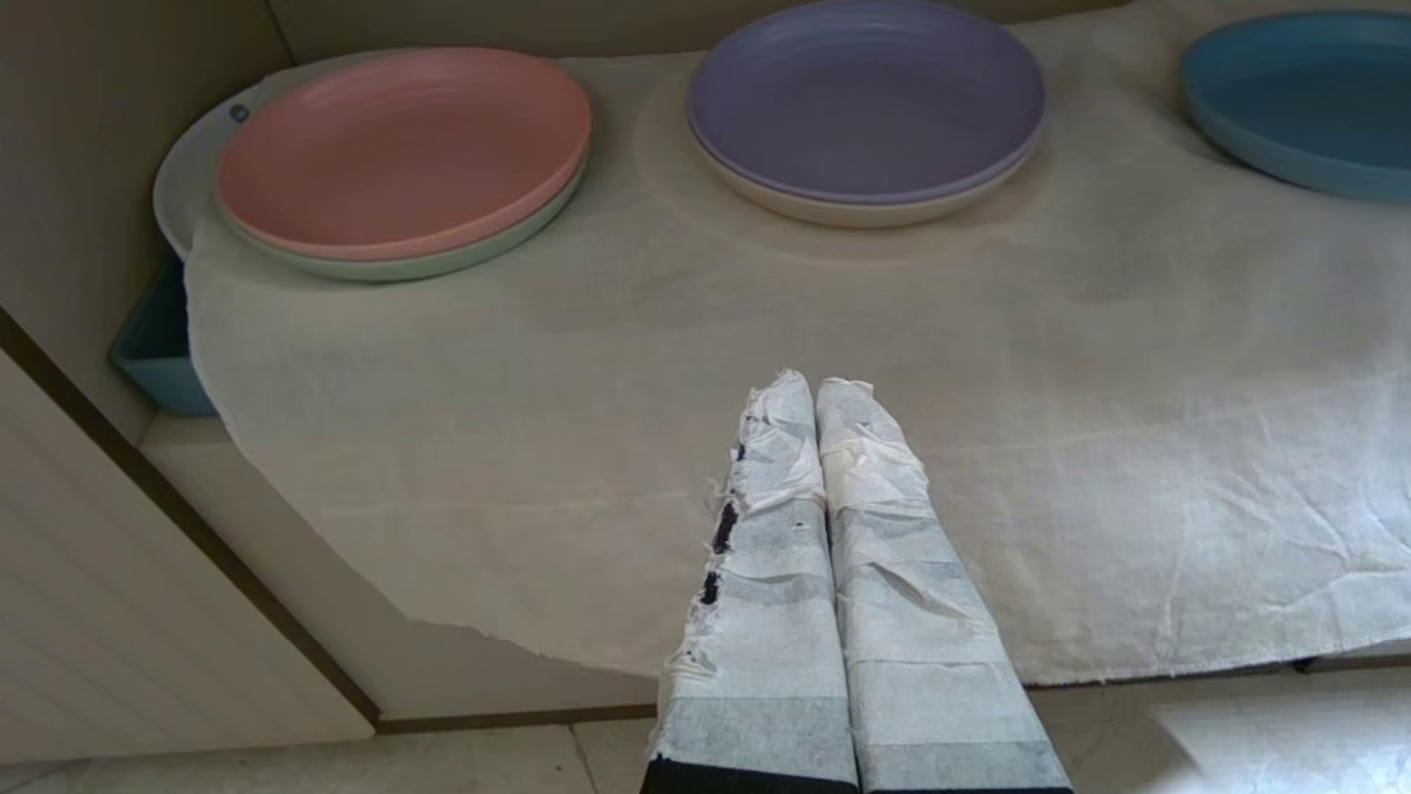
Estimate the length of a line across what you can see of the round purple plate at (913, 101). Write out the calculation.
Real span ≈ 19.8 cm
Edges: (687, 101), (1045, 101)
Apparent span = 1045 - 687 = 358 px
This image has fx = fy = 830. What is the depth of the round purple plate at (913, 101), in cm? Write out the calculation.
Distance = focal length · real span / apparent span = 830 · 19.8 / 358 = 45.9 cm
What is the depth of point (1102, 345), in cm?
40.4
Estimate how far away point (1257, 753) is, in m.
0.711
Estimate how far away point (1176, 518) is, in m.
0.422
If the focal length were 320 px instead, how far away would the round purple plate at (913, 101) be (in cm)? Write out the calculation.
Distance = focal length · real span / apparent span = 320 · 19.8 / 358 = 17.7 cm
